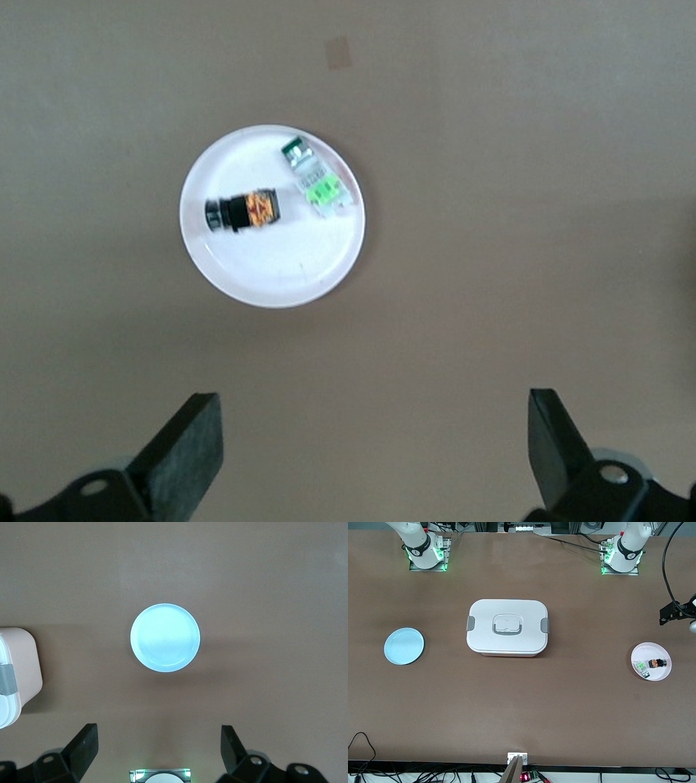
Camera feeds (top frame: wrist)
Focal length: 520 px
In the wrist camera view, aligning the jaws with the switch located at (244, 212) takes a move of 15.6 centimeters to the left and 2.4 centimeters up.
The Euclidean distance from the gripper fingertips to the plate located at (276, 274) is 41.0 centimeters.
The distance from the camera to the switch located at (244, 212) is 51.4 centimeters.
